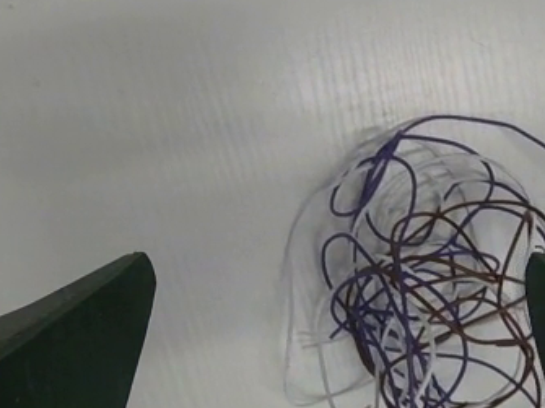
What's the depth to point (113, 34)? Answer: Looks like 27.8 cm.
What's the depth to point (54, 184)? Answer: Looks like 28.6 cm.
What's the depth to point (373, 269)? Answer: Looks like 29.0 cm.
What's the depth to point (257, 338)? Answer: Looks like 30.2 cm.
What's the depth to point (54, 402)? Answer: Looks like 10.4 cm.
